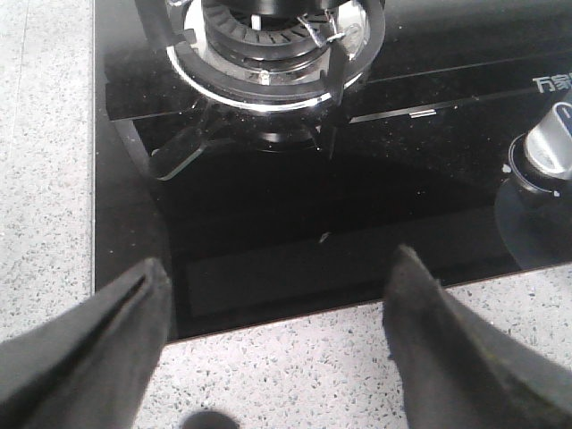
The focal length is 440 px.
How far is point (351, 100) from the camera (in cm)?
34.1
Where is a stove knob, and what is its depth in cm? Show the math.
Location: (549, 142)
Edge pixels: (548, 113), (548, 175)
Size in pixels = 175 - 113 = 62 px
Physical size ≈ 4.1 cm
Depth = focal length · physical size / size in pixels = 440 · 4.1 / 62 = 29.1 cm
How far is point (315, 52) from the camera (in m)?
0.337
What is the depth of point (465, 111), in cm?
33.6
